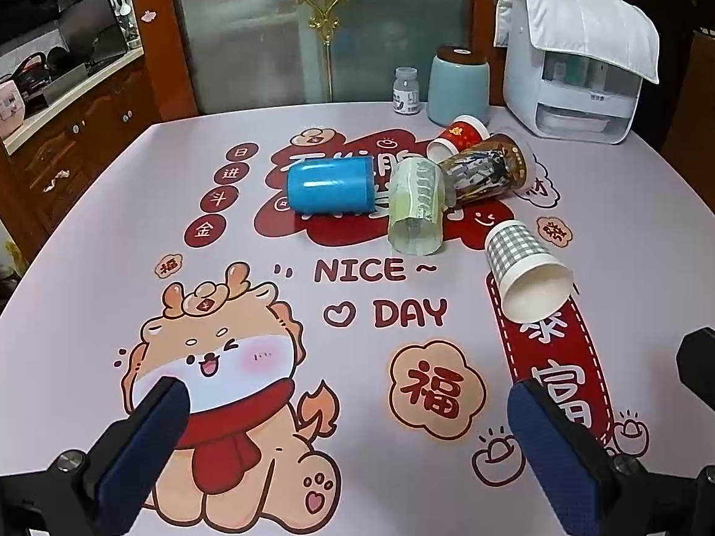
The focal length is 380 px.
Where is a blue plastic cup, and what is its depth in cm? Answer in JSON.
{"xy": [326, 188], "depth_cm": 42.0}
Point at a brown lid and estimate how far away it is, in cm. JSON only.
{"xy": [461, 52], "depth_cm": 54.0}
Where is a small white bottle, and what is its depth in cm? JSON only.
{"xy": [406, 90], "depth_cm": 62.8}
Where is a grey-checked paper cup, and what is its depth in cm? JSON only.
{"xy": [526, 268], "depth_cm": 29.3}
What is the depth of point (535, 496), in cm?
22.2
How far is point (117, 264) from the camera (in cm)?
42.4
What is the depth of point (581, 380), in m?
0.283
